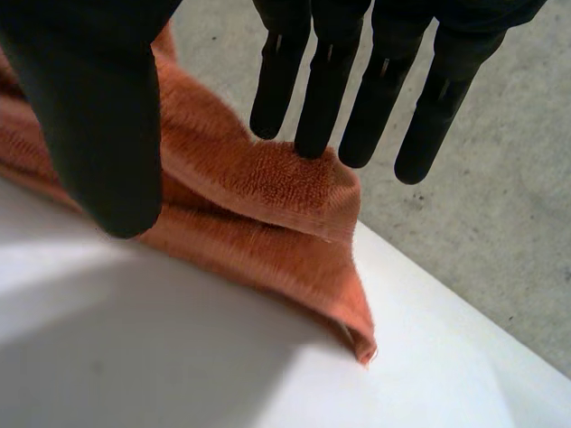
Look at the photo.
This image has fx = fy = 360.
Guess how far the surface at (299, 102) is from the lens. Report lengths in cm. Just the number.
54.7
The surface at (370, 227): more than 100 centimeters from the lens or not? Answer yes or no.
no
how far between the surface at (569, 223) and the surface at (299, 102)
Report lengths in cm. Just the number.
39.1
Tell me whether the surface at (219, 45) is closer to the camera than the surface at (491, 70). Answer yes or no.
no
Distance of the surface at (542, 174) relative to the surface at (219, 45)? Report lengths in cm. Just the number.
50.8
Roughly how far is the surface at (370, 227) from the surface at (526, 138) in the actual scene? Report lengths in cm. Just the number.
22.4
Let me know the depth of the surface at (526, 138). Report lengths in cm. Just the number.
44.3
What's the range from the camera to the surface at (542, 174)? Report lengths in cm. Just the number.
44.0
